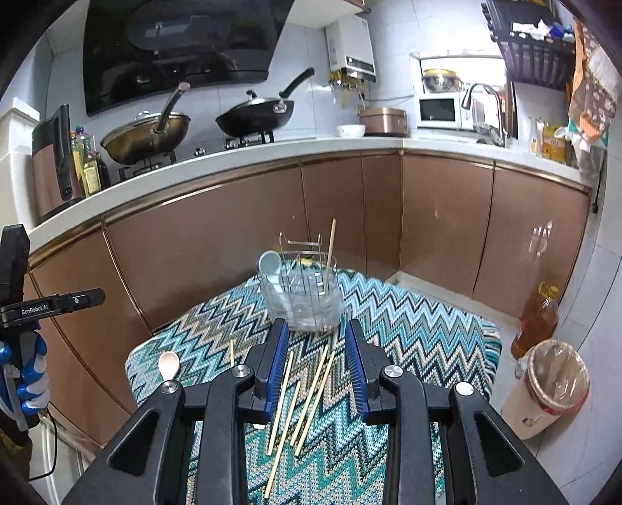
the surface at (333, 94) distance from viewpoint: 129.6 cm.
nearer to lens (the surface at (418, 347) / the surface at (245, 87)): The surface at (418, 347).
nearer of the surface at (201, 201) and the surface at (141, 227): The surface at (141, 227).
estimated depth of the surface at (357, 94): 139.7 cm.
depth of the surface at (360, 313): 48.4 cm.
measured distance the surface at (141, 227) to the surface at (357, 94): 164.9 cm.
